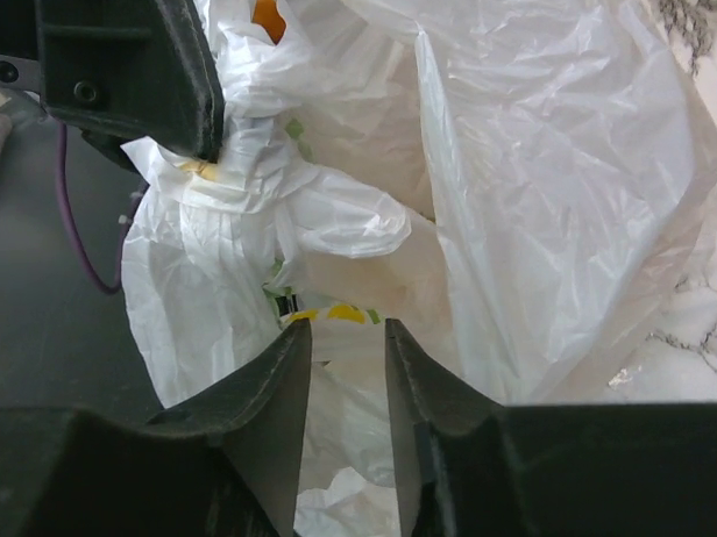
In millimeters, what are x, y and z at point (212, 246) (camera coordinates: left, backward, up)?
(33, -105, 5)

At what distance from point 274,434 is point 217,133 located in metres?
0.060

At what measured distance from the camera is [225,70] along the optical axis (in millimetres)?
94

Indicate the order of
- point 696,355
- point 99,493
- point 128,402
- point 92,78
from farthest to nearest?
1. point 128,402
2. point 696,355
3. point 92,78
4. point 99,493

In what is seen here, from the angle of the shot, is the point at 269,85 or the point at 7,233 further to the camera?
the point at 7,233

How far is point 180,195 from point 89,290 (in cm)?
42.1

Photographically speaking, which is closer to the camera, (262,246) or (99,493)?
(99,493)

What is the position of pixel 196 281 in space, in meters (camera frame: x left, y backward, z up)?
(0.040, -0.114, -0.003)

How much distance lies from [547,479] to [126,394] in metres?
0.424

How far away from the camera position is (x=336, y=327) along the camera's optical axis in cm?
14.7

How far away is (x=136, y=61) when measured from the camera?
0.372 ft

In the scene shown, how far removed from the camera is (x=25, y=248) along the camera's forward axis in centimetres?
52.6

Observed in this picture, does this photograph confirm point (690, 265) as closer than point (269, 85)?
No

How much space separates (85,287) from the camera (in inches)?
18.01

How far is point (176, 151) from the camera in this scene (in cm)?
10.0

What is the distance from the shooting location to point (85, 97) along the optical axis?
0.436 feet

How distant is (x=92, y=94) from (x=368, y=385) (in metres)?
0.124

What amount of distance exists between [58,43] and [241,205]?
0.081 m

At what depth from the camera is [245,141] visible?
0.094m

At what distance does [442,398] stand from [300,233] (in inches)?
2.01

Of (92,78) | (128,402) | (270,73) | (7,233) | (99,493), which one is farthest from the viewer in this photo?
(7,233)

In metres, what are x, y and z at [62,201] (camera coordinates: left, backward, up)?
(0.337, -0.519, 0.076)

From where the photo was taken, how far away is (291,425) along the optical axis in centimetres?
10.2
